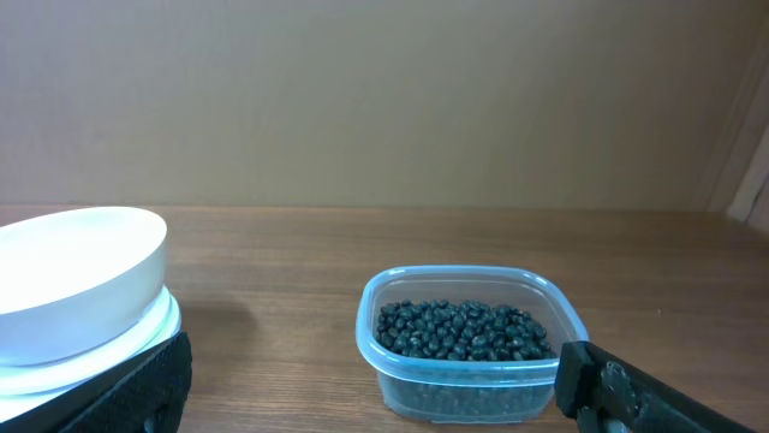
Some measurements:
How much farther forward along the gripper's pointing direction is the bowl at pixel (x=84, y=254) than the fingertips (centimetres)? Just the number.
25.8

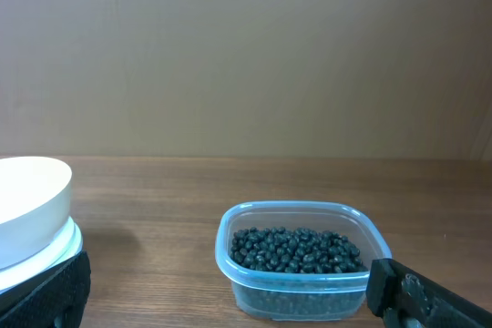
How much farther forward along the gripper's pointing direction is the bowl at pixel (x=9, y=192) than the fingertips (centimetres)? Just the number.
25.9

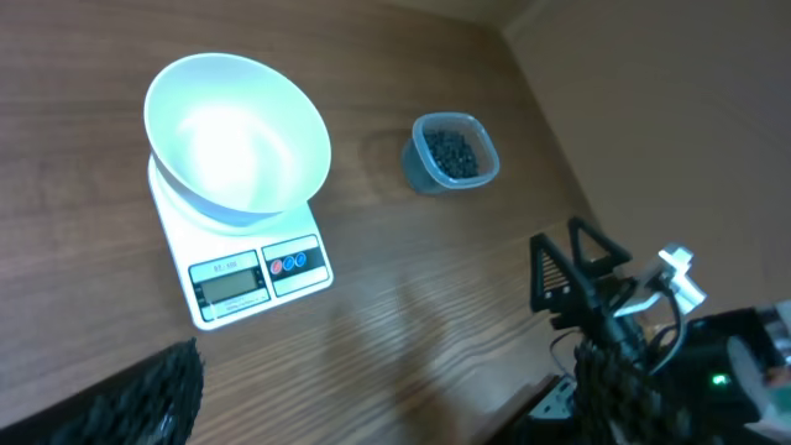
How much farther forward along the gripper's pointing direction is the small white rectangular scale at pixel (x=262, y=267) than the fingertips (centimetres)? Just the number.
28.0

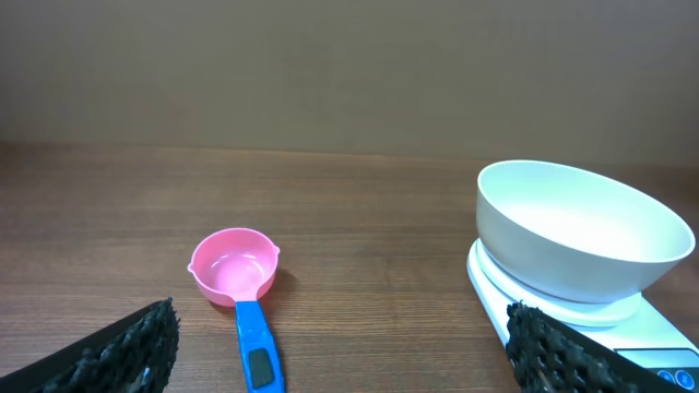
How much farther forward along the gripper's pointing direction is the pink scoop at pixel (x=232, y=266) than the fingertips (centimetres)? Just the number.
20.7

